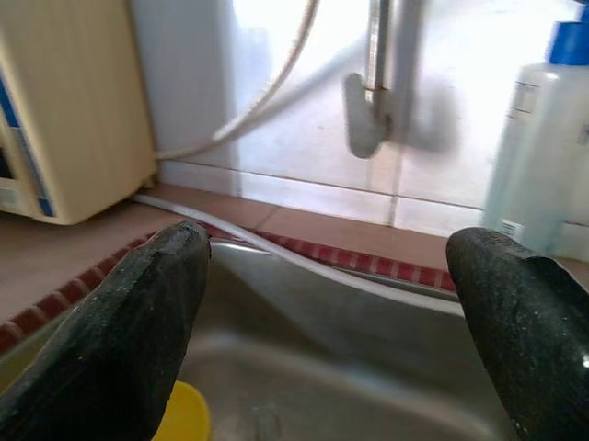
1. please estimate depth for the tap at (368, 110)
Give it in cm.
Approx. 29 cm
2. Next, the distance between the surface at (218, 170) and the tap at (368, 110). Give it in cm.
Approx. 23 cm
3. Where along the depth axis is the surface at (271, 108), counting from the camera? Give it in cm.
Approx. 40 cm
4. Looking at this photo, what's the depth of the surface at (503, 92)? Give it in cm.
Approx. 32 cm
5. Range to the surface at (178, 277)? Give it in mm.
Approx. 77 mm
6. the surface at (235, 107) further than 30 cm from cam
Yes
